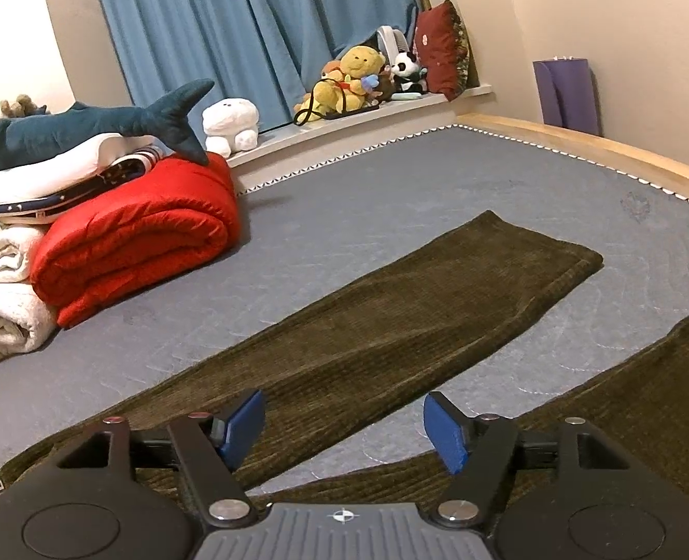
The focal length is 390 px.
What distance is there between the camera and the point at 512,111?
1.402 m

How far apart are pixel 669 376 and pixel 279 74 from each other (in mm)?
2032

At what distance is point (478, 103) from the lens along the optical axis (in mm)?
1399

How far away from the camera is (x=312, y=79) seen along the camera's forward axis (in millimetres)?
1806

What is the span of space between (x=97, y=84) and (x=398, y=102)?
1356 mm

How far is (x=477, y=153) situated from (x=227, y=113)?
90.9cm

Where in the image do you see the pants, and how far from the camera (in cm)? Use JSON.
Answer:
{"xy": [399, 332], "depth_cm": 45.7}

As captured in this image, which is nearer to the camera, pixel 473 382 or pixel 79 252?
pixel 473 382

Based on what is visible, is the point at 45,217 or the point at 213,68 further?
the point at 213,68

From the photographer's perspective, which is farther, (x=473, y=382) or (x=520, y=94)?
(x=520, y=94)

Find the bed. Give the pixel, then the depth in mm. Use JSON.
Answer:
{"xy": [375, 208], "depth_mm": 868}

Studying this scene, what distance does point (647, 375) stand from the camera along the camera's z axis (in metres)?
0.272

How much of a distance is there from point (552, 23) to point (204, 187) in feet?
4.460

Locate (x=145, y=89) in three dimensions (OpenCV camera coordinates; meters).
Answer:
(-1.053, -1.032, 1.697)

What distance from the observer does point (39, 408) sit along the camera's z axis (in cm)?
57.2

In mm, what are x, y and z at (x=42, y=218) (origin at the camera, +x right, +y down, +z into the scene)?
(-858, -191, 847)

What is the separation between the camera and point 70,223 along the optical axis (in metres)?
0.793

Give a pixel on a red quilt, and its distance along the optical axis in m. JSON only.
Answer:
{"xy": [140, 239], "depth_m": 0.831}

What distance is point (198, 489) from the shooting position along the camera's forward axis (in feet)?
0.195

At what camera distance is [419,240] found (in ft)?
2.198
